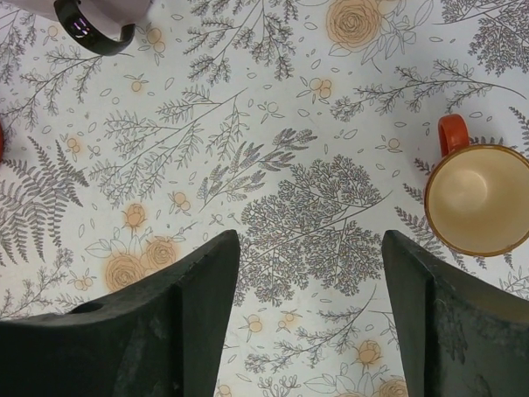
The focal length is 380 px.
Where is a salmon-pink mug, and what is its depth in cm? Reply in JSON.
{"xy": [484, 199], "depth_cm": 25.8}
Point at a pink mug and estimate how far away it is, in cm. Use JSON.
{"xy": [78, 1], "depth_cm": 22.7}
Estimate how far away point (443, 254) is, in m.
0.275
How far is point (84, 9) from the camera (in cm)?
23.4
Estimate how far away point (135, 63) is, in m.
0.303
